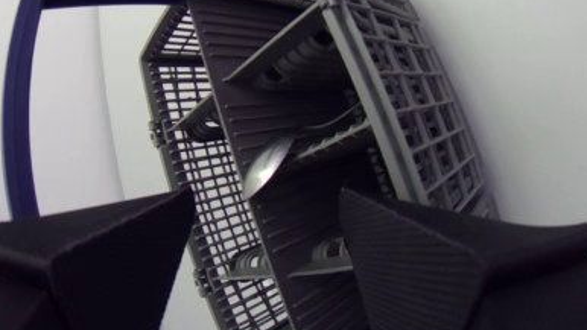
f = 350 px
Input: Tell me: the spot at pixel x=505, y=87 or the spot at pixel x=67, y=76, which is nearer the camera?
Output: The spot at pixel x=505, y=87.
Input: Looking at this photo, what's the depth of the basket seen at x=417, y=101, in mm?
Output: 127 mm.
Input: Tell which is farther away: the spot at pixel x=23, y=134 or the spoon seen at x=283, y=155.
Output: The spoon seen at x=283, y=155.
